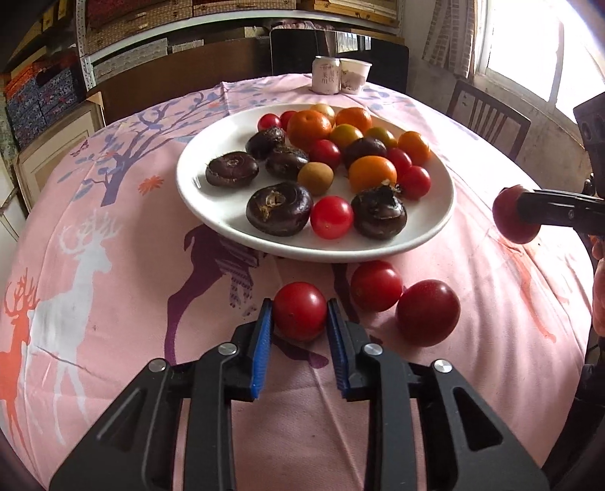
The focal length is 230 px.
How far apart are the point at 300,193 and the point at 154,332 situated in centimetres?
13.4

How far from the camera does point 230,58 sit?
2.643 feet

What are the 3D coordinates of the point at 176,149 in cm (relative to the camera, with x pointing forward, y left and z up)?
(25.6, 16.1, 13.1)

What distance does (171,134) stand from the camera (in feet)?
0.966

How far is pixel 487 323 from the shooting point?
12.4 cm

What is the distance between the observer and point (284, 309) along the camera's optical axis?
107 millimetres

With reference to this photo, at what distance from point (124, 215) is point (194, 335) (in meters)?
0.152

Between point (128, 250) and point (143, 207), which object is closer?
point (128, 250)

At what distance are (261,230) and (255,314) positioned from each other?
5.4 centimetres

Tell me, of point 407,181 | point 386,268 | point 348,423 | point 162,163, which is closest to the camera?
point 348,423

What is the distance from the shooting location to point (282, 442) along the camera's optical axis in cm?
8.7

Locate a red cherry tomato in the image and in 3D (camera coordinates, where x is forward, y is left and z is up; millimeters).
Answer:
(300, 315), at (104, 0, -31)

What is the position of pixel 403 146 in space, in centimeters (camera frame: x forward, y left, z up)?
(20.4, -10.6, 10.5)

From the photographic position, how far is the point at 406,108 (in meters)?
0.384

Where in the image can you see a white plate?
[212, 212]

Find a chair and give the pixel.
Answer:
[488,117]

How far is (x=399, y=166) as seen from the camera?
0.638 ft

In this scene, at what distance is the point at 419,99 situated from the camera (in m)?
1.234

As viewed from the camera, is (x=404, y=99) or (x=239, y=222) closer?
(x=239, y=222)

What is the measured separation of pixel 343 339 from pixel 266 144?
0.175 m
